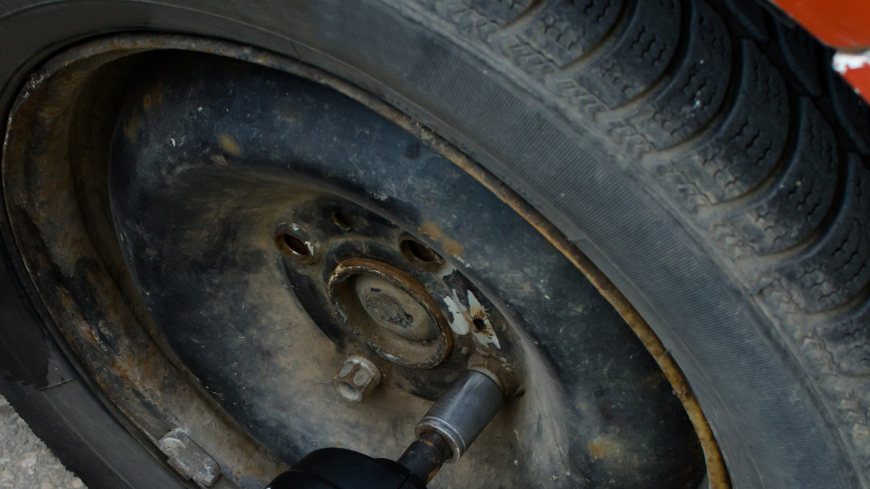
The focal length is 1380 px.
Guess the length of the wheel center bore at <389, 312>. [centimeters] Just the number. 5.8
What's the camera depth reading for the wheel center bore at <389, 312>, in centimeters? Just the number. 56.5
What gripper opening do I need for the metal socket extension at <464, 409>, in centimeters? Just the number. 2.1
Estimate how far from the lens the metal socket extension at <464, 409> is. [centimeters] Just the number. 55.0
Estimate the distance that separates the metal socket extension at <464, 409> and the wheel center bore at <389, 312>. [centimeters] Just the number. 5.1
